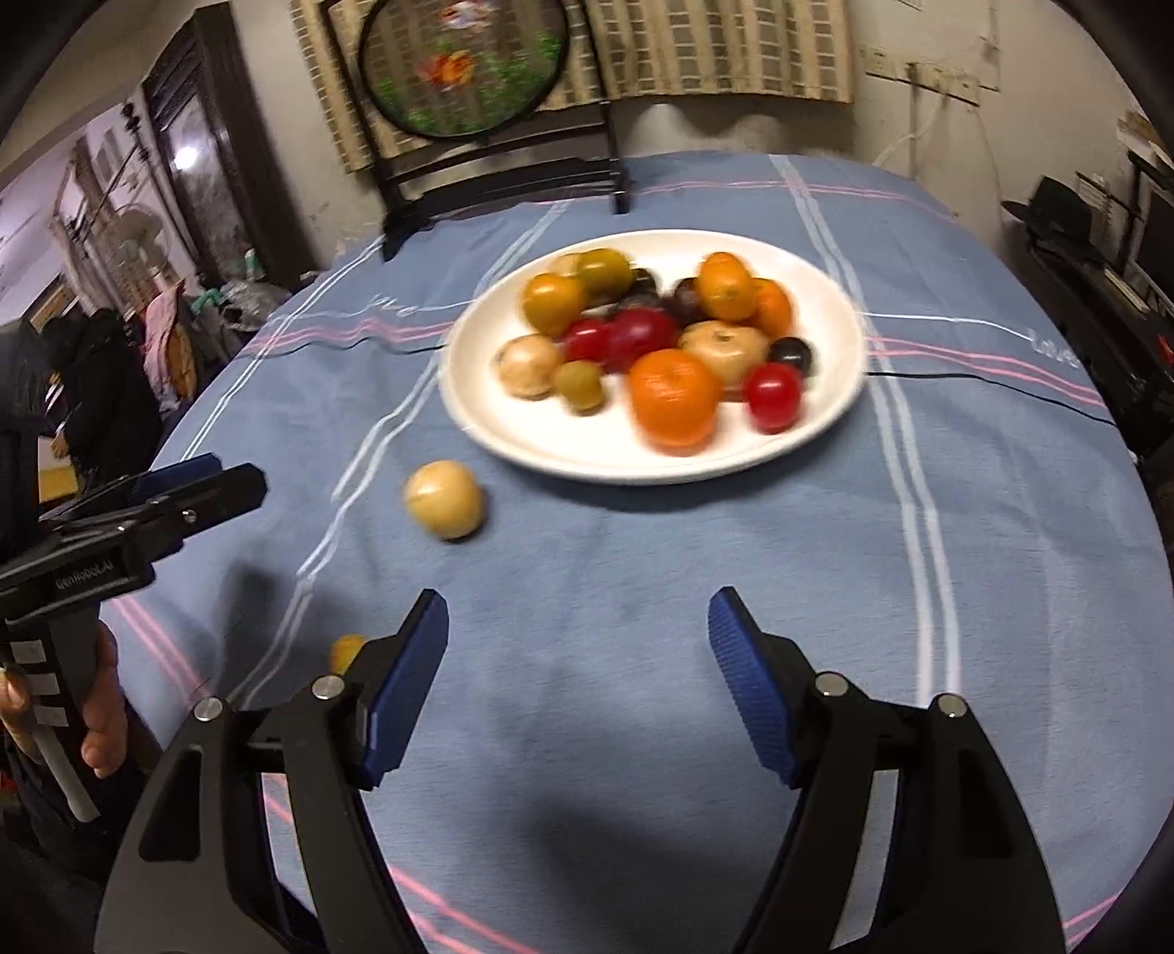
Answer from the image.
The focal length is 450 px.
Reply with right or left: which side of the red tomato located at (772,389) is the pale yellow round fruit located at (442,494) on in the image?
left

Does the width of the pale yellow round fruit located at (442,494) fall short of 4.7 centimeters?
yes

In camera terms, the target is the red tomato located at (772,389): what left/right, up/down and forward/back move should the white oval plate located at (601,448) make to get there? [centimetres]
7.9 right / 2.6 up / 3.4 back

